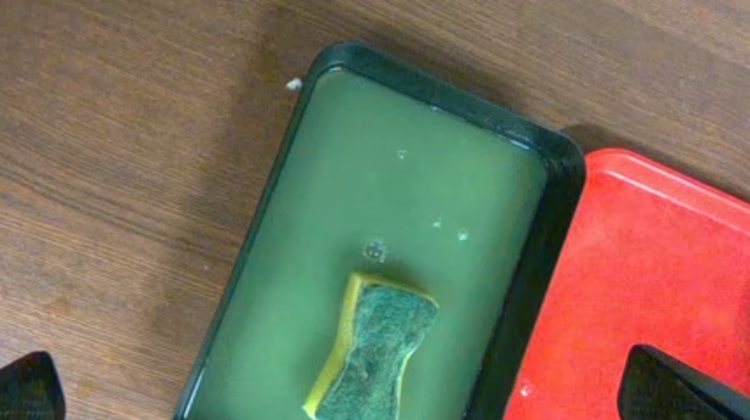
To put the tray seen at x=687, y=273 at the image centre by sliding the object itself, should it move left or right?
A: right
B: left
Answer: B: left
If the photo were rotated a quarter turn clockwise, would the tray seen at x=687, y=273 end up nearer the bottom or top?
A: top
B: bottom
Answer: B: bottom
